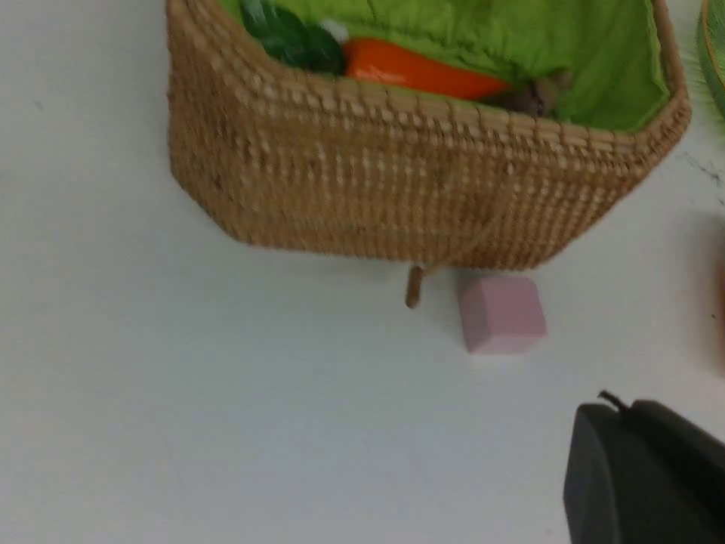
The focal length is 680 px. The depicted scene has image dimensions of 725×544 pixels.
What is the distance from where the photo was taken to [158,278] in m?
0.373

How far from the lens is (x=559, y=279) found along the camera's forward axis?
0.445m

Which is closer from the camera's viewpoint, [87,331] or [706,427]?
[87,331]

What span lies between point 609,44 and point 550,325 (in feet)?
0.552

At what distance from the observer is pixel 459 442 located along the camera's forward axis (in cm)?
37.8

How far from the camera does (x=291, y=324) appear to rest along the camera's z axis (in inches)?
15.15

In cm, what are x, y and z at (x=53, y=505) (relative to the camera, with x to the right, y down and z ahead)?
(-14.3, 10.8, 31.4)

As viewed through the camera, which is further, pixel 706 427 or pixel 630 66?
pixel 706 427

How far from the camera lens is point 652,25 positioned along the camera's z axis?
0.368 metres

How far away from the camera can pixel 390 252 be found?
410 millimetres

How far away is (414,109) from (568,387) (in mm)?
202

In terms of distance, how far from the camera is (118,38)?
16.74 inches

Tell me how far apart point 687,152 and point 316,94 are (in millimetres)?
366

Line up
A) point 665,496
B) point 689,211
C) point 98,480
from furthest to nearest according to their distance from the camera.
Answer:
point 689,211
point 98,480
point 665,496

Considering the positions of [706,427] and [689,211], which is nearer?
[706,427]

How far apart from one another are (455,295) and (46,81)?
0.273 m

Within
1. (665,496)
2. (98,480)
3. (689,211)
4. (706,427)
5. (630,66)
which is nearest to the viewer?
(665,496)

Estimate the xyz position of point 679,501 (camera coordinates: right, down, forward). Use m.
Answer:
(0.039, 0.028, 0.084)

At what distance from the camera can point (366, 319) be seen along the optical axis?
400 millimetres

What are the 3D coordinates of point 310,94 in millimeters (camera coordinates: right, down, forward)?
(-23, -77, 298)

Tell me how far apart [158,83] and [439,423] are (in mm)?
265

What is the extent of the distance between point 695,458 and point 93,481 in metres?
0.296

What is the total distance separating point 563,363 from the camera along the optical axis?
418 millimetres
